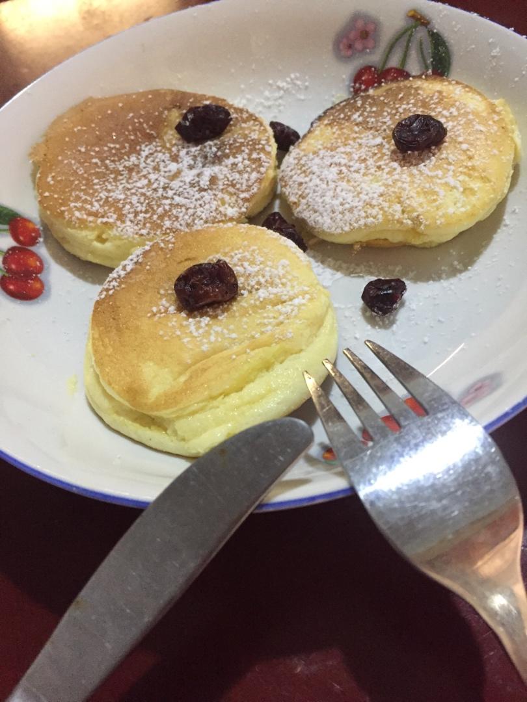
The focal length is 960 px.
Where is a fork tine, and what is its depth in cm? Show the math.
Pixel: (334, 424)
Opposite edges: (304, 370), (353, 457)
Size in the image = √((353 − 304)² + (457 − 370)²) = 100 px
Real size ≈ 2.6 cm
Distance from the camera = focal length × real size / size in the image = 960 × 2.6 / 100 = 25.0 cm
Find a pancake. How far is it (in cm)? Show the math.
Pixel: (207, 344)
Opposite edges: (88, 396), (321, 287)
Size in the image = √((321 − 88)² + (396 − 287)²) = 257 px
Real size ≈ 7.4 cm
Distance from the camera = focal length × real size / size in the image = 960 × 7.4 / 257 = 27.6 cm
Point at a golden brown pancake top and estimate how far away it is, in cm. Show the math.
Pixel: (148, 166)
Opposite edges: (38, 166), (272, 164)
Size in the image = √((272 − 38)² + (166 − 164)²) = 234 px
Real size ≈ 7.9 cm
Distance from the camera = focal length × real size / size in the image = 960 × 7.9 / 234 = 32.4 cm
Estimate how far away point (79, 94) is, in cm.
35.5
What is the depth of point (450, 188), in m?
0.302
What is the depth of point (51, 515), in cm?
27.6
